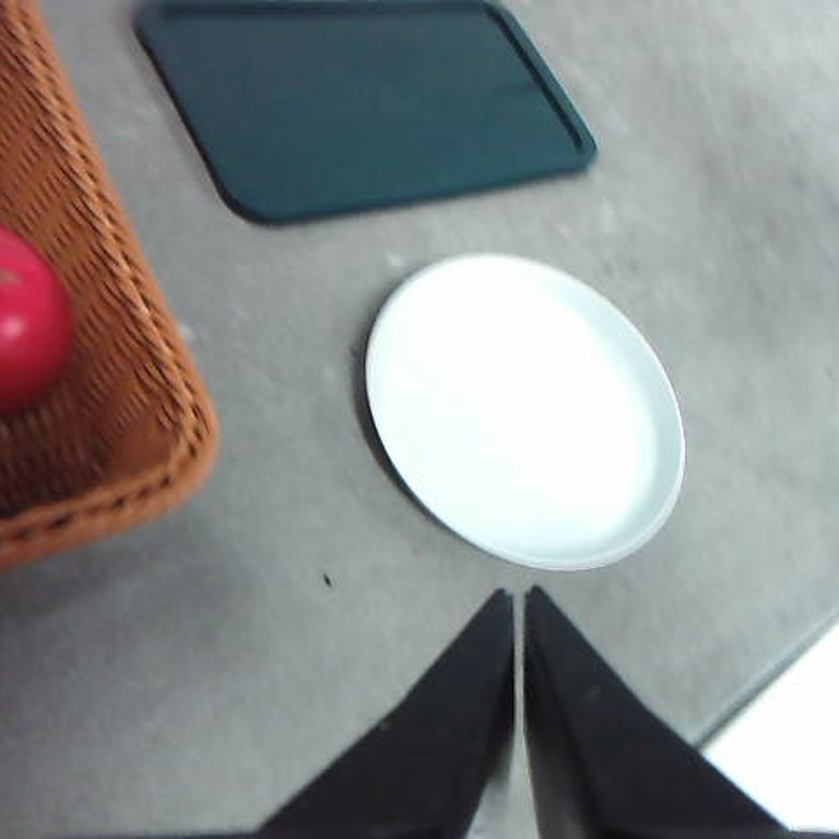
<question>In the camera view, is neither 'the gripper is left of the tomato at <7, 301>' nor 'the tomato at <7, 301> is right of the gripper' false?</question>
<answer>no</answer>
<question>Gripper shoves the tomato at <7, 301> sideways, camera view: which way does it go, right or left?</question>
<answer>left</answer>
